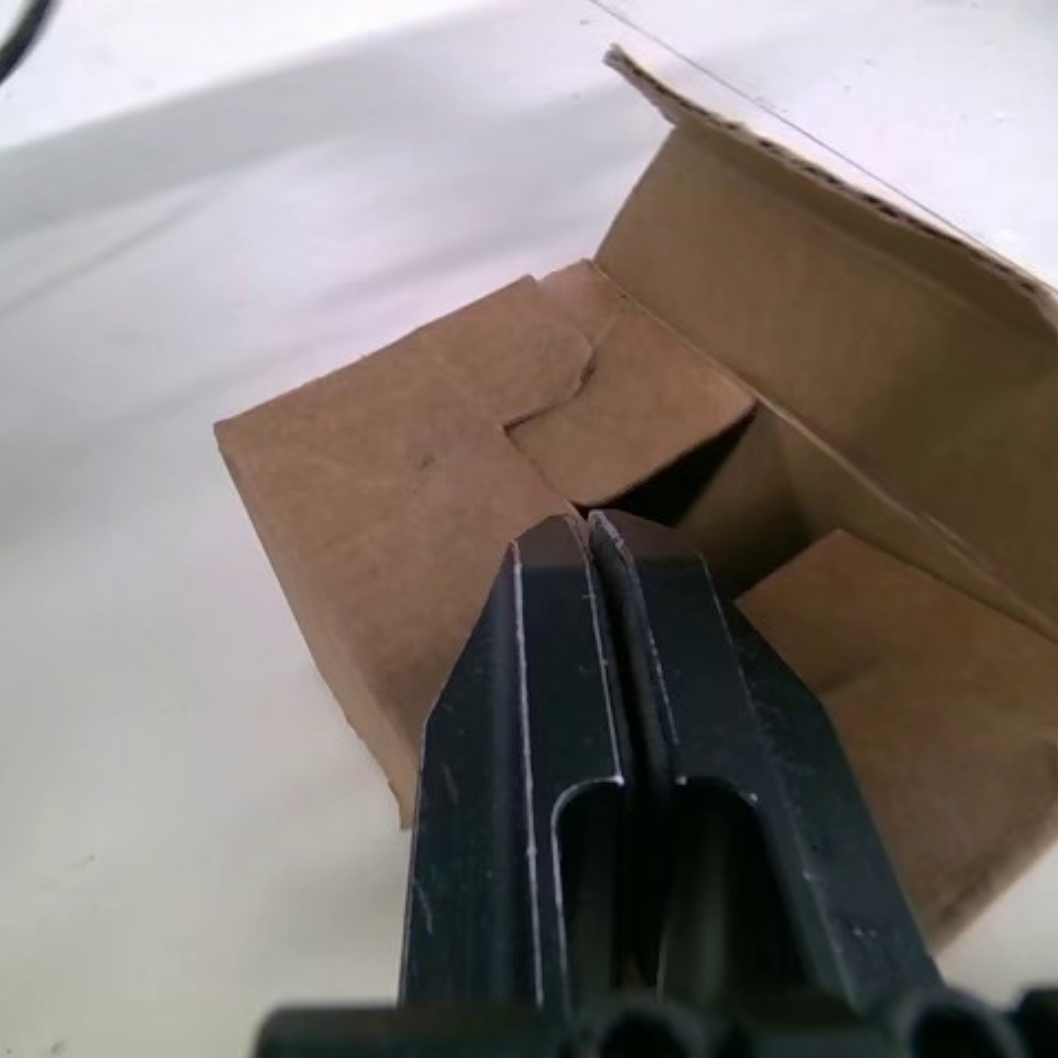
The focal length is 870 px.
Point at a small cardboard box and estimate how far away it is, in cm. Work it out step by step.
Position in the image: (781, 369)
Opposite edges: (482, 300), (1019, 866)
Span in the image = sqrt((1019 - 482)^2 + (866 - 300)^2) = 780 px
True span ≈ 9.9 cm
Distance from the camera = focal length * true span / span in the image = 870 * 9.9 / 780 = 11.0 cm
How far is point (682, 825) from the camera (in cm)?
6.0
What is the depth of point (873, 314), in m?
0.10
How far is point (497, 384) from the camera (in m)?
0.12
